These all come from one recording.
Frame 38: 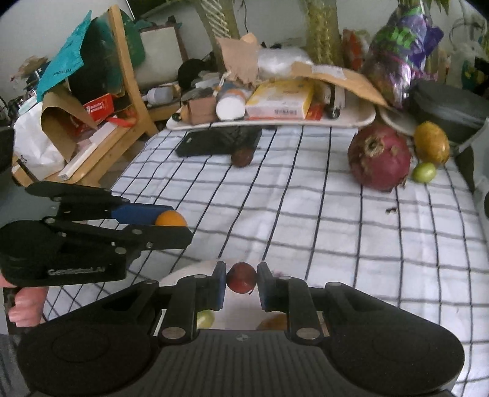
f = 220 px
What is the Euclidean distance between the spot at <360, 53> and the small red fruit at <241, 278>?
77.0 cm
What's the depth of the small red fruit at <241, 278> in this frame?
11.9 cm
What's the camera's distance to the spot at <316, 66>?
33.8 cm
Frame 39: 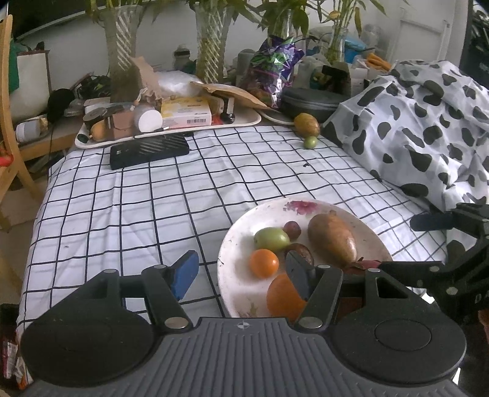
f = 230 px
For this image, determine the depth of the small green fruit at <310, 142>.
44.5 cm
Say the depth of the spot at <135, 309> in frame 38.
6.5 cm
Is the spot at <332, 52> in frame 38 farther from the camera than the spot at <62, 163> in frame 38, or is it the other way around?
the spot at <62, 163> in frame 38
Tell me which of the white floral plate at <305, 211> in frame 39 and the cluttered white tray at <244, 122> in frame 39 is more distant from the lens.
the cluttered white tray
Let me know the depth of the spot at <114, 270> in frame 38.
11.4 cm
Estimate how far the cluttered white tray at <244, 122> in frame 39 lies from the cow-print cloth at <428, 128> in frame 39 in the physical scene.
50.4 cm
